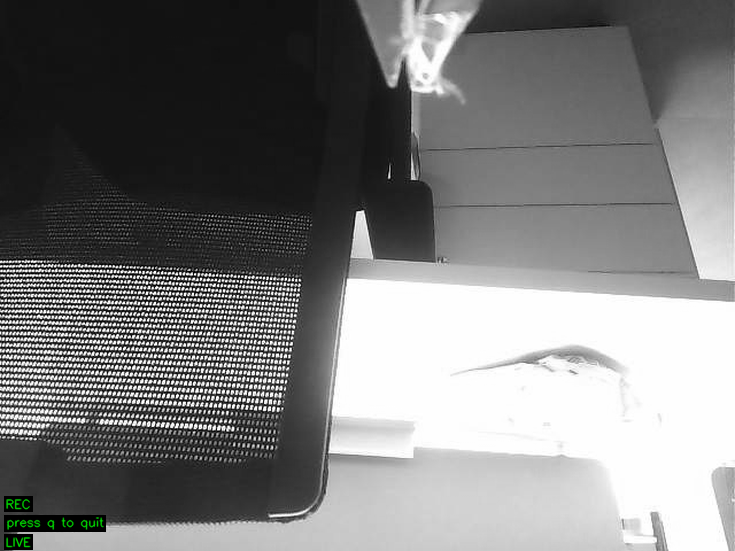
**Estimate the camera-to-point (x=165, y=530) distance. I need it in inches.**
About 39.8 in

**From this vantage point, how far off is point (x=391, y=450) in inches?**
About 40.8 in

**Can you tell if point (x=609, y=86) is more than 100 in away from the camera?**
No

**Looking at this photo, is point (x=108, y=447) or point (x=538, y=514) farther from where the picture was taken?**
Point (x=538, y=514)

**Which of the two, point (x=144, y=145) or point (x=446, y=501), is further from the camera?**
Point (x=446, y=501)

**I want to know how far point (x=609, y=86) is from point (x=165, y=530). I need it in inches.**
About 47.6 in

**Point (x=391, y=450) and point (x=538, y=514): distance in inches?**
About 12.8 in

